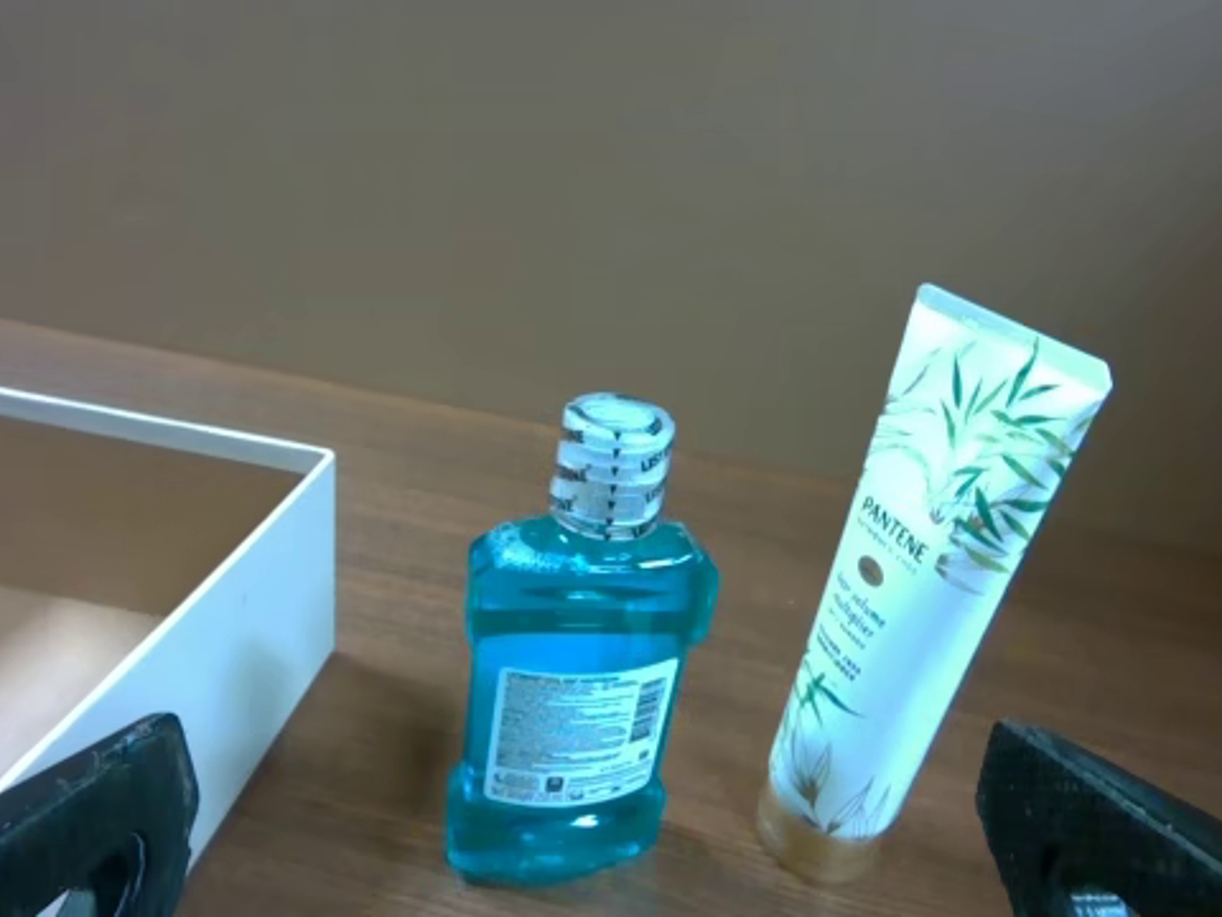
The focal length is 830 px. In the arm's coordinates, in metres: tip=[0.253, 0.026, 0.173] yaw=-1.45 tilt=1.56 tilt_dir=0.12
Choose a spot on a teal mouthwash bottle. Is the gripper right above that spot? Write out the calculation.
Teal mouthwash bottle: at (591, 574)
Going straight down, the gripper lands: below the image
Gap right in the image ≈ 0.004 m
Gap up in the image ≈ 0.124 m
Image right, in the arm's axes = (cos(yaw), sin(yaw)) = (cos(-1.45), sin(-1.45)) = (0.121, -0.993)
Image up, in the arm's axes = (-sin(yaw), cos(yaw)) = (0.993, 0.121)
Move = gap right * image right + gap up * image up = 0.004 * (0.121, -0.993) + 0.124 * (0.993, 0.121) = (0.124, 0.011) m
New position = tip + move = (0.253, 0.026) + (0.124, 0.011) = (0.377, 0.037) m
Distance to move = sqrt(0.124^2 + 0.011^2) = 0.124 m
Lined up (within 0.02 m)? 0.124 >= 0.02, so no
